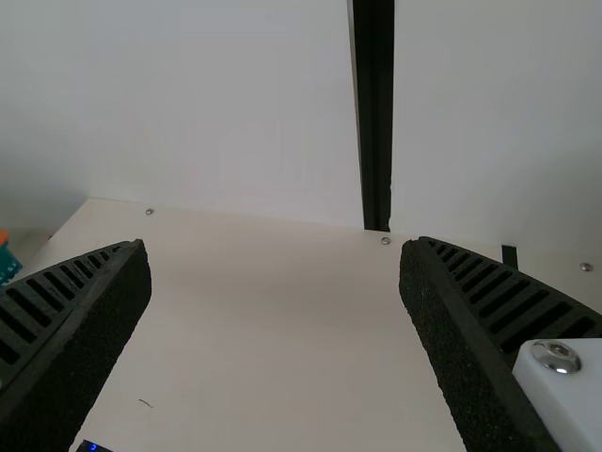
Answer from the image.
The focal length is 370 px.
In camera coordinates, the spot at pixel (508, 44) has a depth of 33.6 cm.
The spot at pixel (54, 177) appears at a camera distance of 73.9 cm.
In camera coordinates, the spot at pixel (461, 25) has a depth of 33.6 cm.
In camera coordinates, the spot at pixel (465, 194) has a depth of 47.4 cm.
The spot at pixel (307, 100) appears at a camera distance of 44.2 cm.
